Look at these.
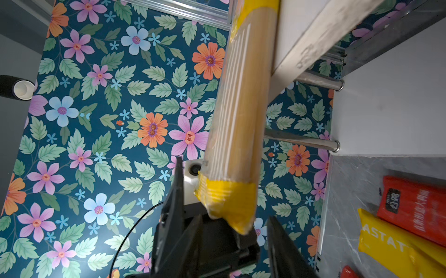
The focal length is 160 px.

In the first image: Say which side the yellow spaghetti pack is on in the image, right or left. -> right
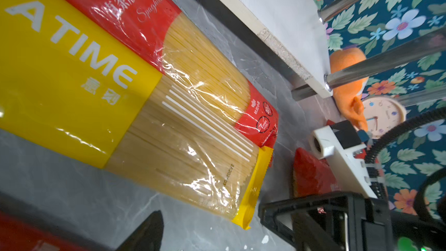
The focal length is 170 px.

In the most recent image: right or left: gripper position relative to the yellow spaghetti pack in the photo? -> right
